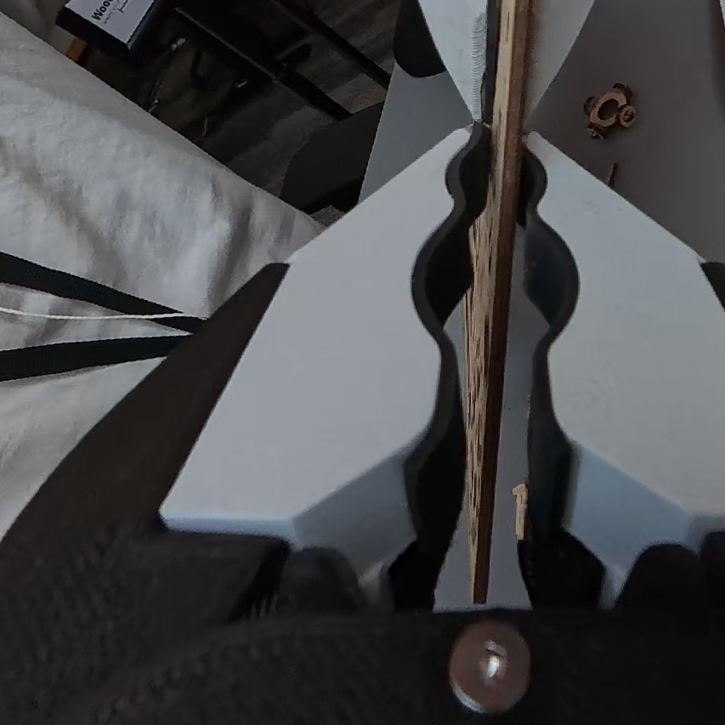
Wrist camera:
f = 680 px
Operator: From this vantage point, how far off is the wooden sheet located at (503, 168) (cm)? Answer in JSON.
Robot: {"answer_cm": 11.4}
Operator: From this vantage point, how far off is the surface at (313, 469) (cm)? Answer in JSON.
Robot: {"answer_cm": 7.5}
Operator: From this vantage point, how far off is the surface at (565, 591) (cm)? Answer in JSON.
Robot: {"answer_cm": 21.8}
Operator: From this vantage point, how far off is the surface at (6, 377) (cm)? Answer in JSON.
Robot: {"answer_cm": 34.5}
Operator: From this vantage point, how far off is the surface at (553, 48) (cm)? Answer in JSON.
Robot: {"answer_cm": 12.6}
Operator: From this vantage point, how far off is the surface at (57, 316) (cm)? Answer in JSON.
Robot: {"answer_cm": 35.9}
